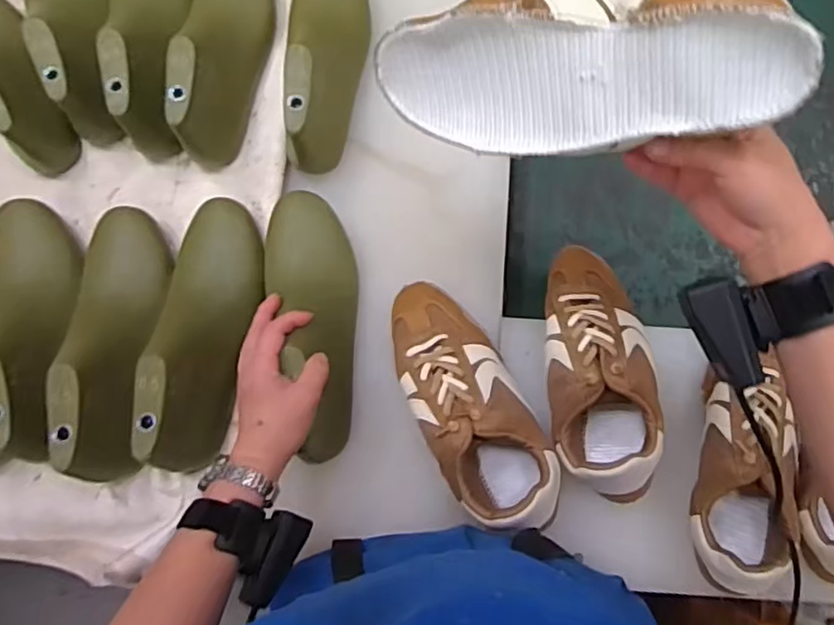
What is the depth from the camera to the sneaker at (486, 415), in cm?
57.5
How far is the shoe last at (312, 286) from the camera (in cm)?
58.4
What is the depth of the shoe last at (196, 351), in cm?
57.5
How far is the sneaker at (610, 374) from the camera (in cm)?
57.8
